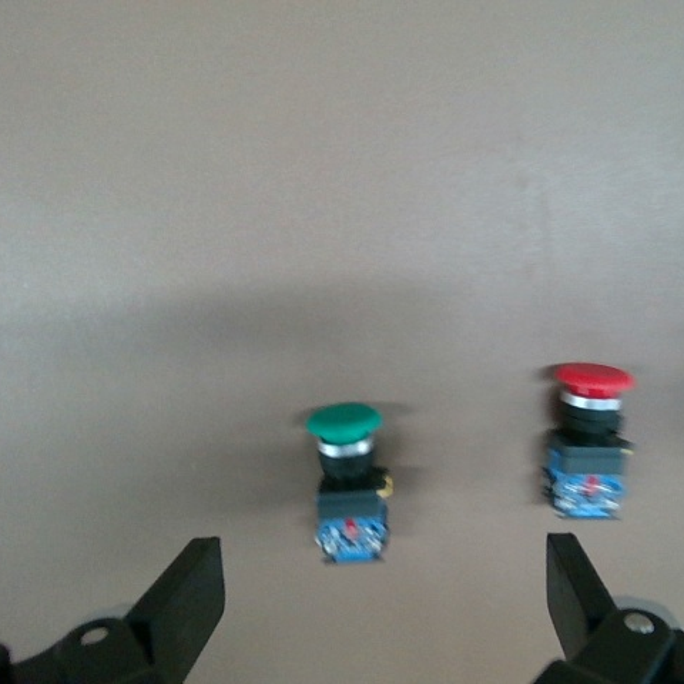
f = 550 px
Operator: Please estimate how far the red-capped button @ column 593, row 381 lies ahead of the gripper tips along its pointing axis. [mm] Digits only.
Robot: 114
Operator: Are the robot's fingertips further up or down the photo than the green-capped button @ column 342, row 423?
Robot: down
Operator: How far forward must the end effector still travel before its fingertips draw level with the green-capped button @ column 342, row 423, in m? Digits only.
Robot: 0.115
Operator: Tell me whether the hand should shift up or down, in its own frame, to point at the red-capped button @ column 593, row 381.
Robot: up
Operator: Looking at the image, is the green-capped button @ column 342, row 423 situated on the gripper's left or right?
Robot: left
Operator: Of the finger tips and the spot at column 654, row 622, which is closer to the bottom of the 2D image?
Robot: the spot at column 654, row 622
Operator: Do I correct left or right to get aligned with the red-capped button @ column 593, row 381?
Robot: right
